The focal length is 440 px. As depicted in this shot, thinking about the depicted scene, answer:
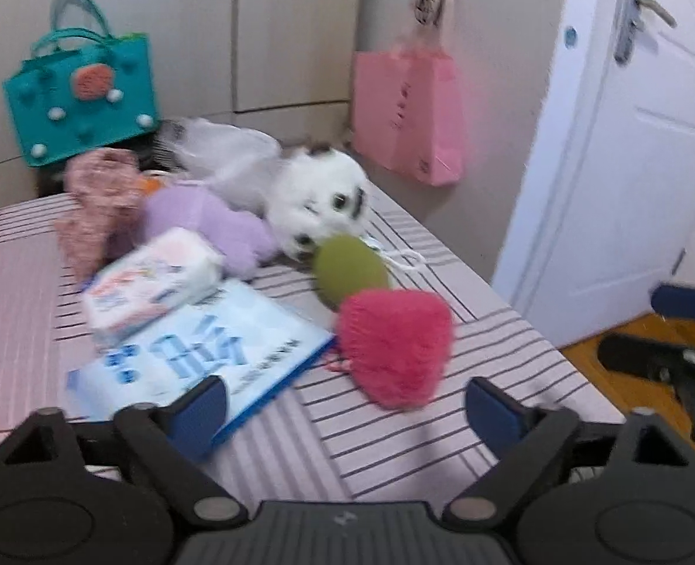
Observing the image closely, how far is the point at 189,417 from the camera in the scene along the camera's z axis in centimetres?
11.4

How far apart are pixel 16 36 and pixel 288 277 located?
0.921 metres

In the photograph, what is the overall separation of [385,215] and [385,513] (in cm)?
32.2

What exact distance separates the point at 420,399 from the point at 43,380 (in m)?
0.198

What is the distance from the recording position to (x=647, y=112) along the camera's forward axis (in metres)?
0.741

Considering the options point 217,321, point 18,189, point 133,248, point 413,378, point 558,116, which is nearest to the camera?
point 413,378

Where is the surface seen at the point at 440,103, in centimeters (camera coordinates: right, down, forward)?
(18.0, -34.3, 78.0)

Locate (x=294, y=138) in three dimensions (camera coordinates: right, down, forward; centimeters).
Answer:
(-14.9, -40.7, 118.5)

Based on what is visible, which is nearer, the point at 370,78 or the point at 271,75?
the point at 370,78

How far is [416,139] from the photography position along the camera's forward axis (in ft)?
2.817

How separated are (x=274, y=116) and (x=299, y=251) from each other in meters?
0.953

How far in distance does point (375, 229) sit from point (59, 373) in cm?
25.0

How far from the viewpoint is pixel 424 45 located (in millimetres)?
831

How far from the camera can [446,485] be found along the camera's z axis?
0.175 m

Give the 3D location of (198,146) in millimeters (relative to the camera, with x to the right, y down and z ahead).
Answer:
(-104, -95, 283)

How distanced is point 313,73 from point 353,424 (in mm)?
1098

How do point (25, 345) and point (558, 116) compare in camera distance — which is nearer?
point (25, 345)

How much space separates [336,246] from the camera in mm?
257

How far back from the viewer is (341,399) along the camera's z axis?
21.0 centimetres

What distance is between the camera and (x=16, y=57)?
0.650 metres

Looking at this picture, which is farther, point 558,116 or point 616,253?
point 616,253

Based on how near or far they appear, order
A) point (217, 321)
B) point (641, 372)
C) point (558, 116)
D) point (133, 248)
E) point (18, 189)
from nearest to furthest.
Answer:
point (641, 372) → point (217, 321) → point (133, 248) → point (558, 116) → point (18, 189)

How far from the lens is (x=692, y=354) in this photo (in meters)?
0.130
